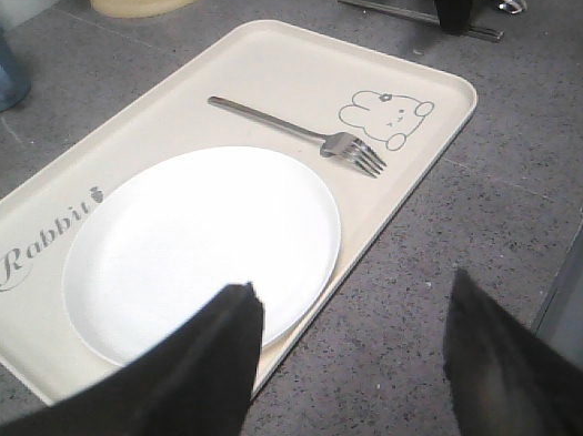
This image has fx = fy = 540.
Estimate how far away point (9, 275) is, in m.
0.38
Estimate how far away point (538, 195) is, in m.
0.40
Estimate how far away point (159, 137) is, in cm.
47.1
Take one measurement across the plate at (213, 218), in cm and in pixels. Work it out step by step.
True size ≈ 18.2 cm
Opposite edges: (63, 270), (340, 233)
Size in the image = √((340 − 63)² + (270 − 233)²) = 279 px
